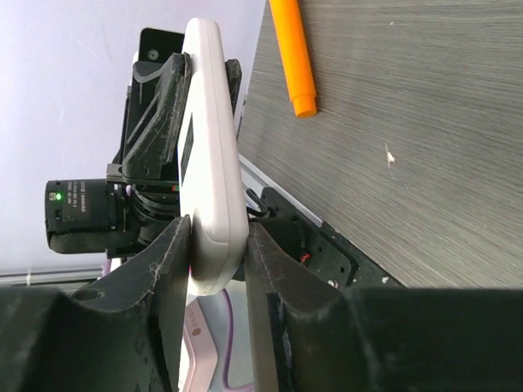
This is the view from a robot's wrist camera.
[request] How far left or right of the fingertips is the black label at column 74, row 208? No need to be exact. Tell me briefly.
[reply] Around 114 millimetres left.
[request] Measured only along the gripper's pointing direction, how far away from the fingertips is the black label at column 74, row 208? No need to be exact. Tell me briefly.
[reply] The black label at column 74, row 208 is 88 millimetres ahead.
